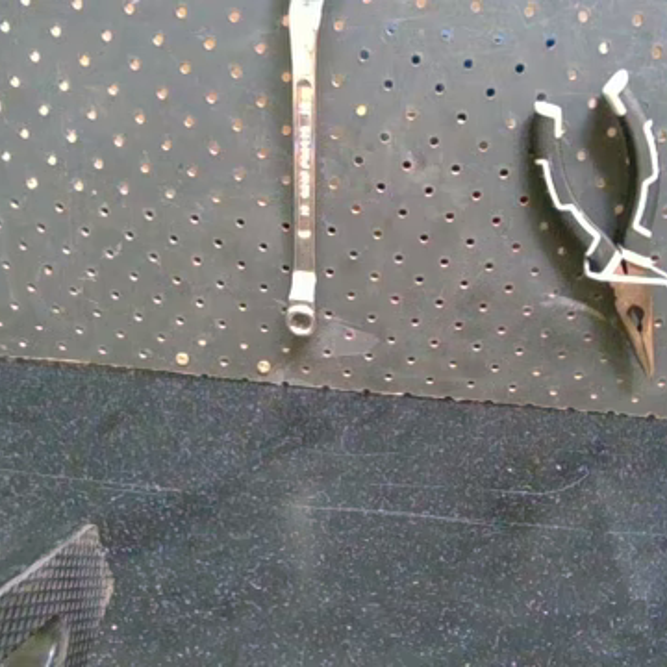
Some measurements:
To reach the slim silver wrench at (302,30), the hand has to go left.
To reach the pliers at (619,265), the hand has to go right.
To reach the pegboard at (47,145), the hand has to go left.
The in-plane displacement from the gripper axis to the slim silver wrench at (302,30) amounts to 2.1 inches to the left and 3.0 inches up.
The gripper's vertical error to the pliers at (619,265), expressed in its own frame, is 1.4 inches down.
